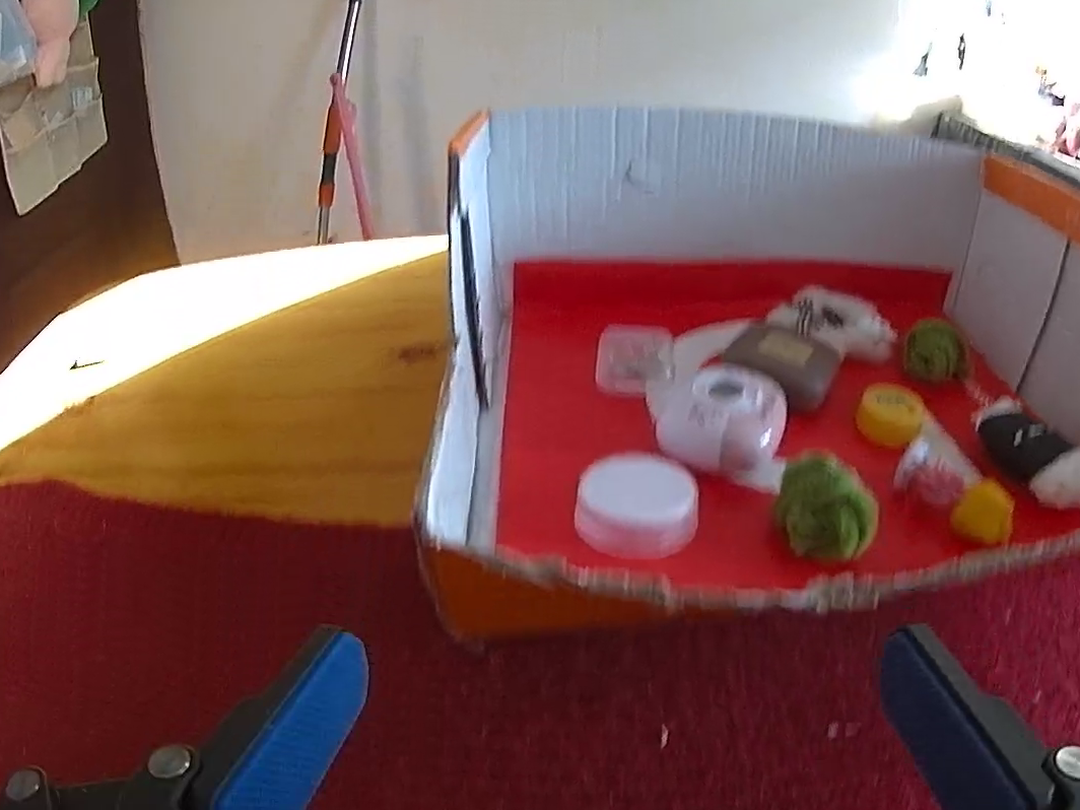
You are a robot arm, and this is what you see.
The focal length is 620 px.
If a pointer moved straight across the picture from right to left, would it pass the white round jar before the yellow cap near <889, 412>?
Answer: no
With pixel columns counted from the left edge, is the black-and-white roll's column minus the centre column positive or negative?
Answer: positive
